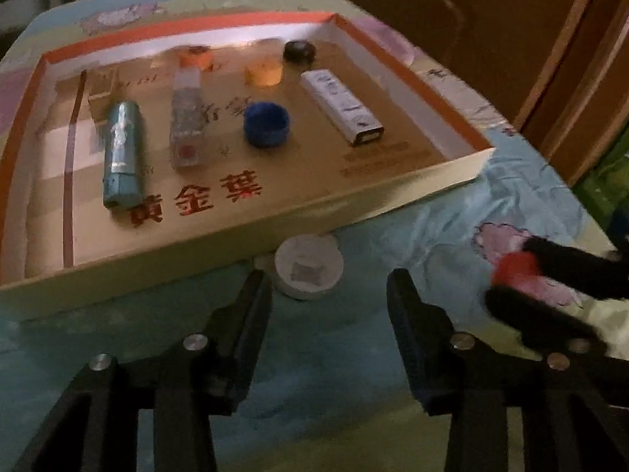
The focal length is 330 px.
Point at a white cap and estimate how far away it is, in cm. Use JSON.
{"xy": [305, 266], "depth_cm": 14.5}
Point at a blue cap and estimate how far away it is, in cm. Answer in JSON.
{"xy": [267, 123], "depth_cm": 20.5}
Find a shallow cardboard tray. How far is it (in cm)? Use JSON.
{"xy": [239, 229], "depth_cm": 13.1}
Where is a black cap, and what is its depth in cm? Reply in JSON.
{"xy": [299, 51], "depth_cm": 28.1}
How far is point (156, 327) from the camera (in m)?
0.121
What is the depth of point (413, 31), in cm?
75.3
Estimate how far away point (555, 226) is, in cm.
22.0
